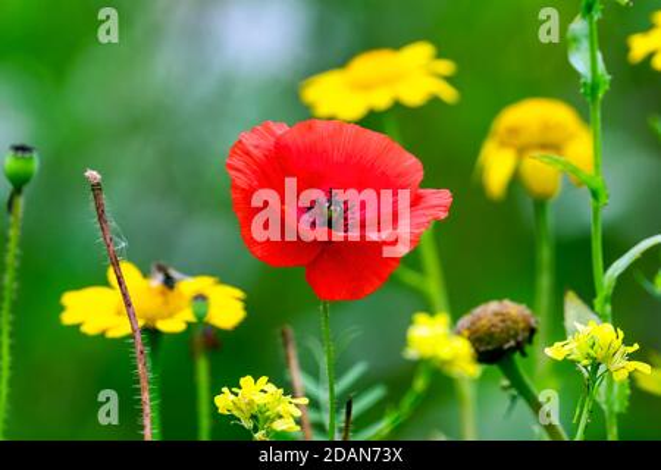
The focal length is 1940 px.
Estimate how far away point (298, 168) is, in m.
0.510
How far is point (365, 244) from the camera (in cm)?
49.8
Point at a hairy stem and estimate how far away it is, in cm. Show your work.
Pixel: (127, 300)
Opposite edges: (91, 171), (150, 438)
Apparent size = √((150 - 91)² + (438 - 171)²) = 273 px
Actual size ≈ 6.7 cm
Depth = focal length · actual size / apparent size = 1940 · 6.7 / 273 = 47.6 cm
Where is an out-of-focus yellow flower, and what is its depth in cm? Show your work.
Pixel: (152, 303)
Opposite edges: (63, 306), (244, 297)
Apparent size = √((244 - 63)² + (306 - 297)²) = 181 px
Actual size ≈ 5.3 cm
Depth = focal length · actual size / apparent size = 1940 · 5.3 / 181 = 56.8 cm
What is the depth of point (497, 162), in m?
0.775
